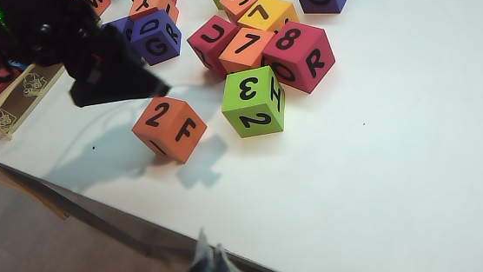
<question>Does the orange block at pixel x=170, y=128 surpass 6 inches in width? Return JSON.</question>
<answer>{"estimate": false}</answer>
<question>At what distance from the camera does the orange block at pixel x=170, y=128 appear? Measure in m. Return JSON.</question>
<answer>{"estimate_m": 0.413}</answer>
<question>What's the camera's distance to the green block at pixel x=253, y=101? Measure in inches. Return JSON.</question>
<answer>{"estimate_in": 15.2}</answer>
